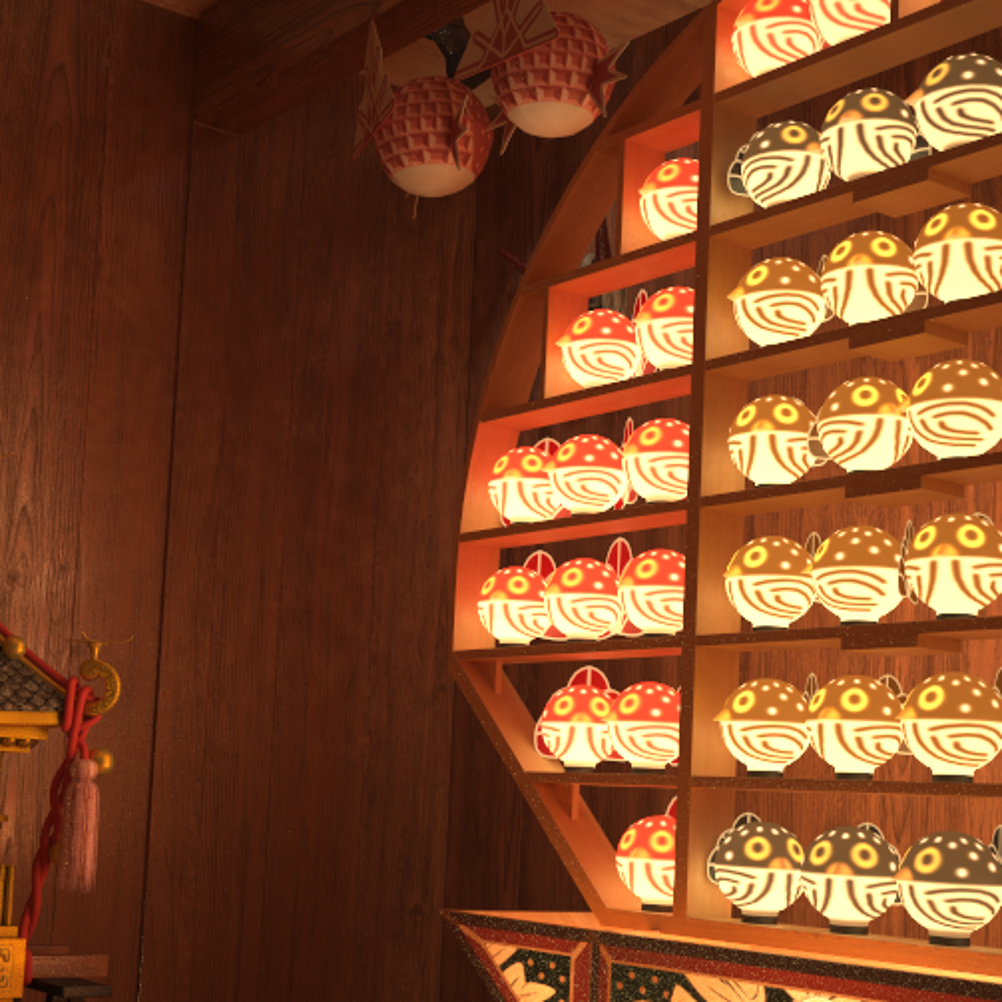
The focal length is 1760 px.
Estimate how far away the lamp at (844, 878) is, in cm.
253.6
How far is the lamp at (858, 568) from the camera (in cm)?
258.7
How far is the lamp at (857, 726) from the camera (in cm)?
255.5
